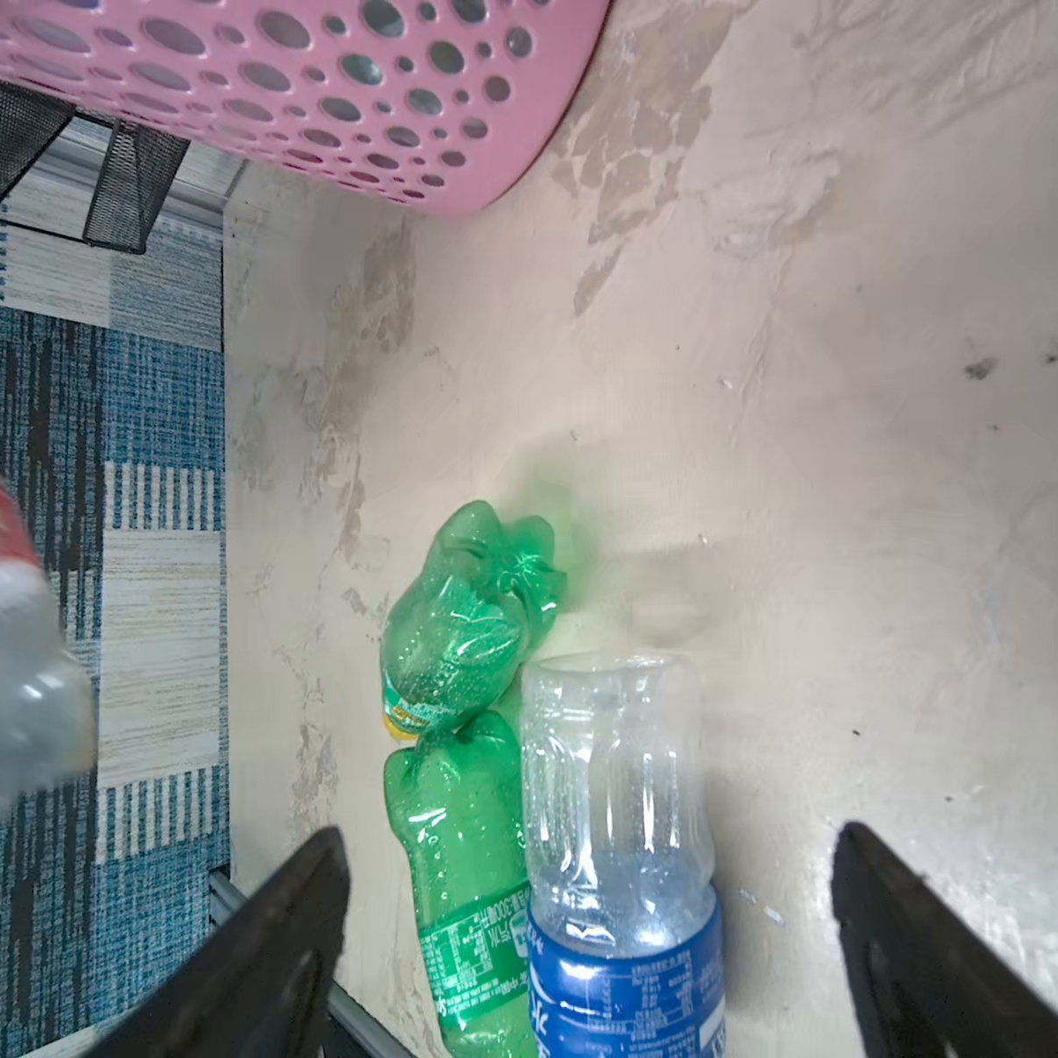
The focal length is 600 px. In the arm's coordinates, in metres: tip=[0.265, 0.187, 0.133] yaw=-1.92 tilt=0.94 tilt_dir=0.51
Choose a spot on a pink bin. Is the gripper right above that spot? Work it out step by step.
Pink bin: pixel (406, 100)
Going straight down, the gripper lands at: (863, 730)
Error right in the image ~ -0.133 m
Error up in the image ~ 0.217 m
Image right, in the arm's axes = (cos(yaw), sin(yaw)) = (cos(-1.92), sin(-1.92)) = (-0.342, -0.940)
Image up, in the arm's axes = (-sin(yaw), cos(yaw)) = (0.940, -0.342)
Move = error right * image right + error up * image up = -0.133 * (-0.342, -0.940) + 0.217 * (0.940, -0.342) = (0.249, 0.051) m
New position = tip + move = (0.265, 0.187) + (0.249, 0.051) = (0.514, 0.238) m
Distance to move = sqrt(0.249**2 + 0.051**2) = 0.254 m
Lined up (within 0.02 m)? 0.254 >= 0.02, so no
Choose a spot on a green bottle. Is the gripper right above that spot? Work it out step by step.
Green bottle: pixel (471, 619)
Going straight down, the gripper lands at: (863, 730)
Error right in the image ~ -0.115 m
Error up in the image ~ 0.028 m
Image right, in the arm's axes = (cos(yaw), sin(yaw)) = (cos(-1.92), sin(-1.92)) = (-0.342, -0.940)
Image up, in the arm's axes = (-sin(yaw), cos(yaw)) = (0.940, -0.342)
Move = error right * image right + error up * image up = -0.115 * (-0.342, -0.940) + 0.028 * (0.940, -0.342) = (0.066, 0.099) m
New position = tip + move = (0.265, 0.187) + (0.066, 0.099) = (0.331, 0.286) m
Distance to move = sqrt(0.066**2 + 0.099**2) = 0.119 m
Lined up (within 0.02 m)? 0.119 >= 0.02, so no
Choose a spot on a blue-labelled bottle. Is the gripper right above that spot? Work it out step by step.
Blue-labelled bottle: pixel (624, 912)
Going straight down, the gripper lands at: (863, 730)
Error right in the image ~ -0.049 m
Error up in the image ~ -0.047 m
Image right, in the arm's axes = (cos(yaw), sin(yaw)) = (cos(-1.92), sin(-1.92)) = (-0.342, -0.940)
Image up, in the arm's axes = (-sin(yaw), cos(yaw)) = (0.940, -0.342)
Move = error right * image right + error up * image up = -0.049 * (-0.342, -0.940) + (-0.047) * (0.940, -0.342) = (-0.027, 0.062) m
New position = tip + move = (0.265, 0.187) + (-0.027, 0.062) = (0.238, 0.249) m
Distance to move = sqrt((-0.027)**2 + 0.062**2) = 0.068 m
Lined up (within 0.02 m)? 0.068 >= 0.02, so no
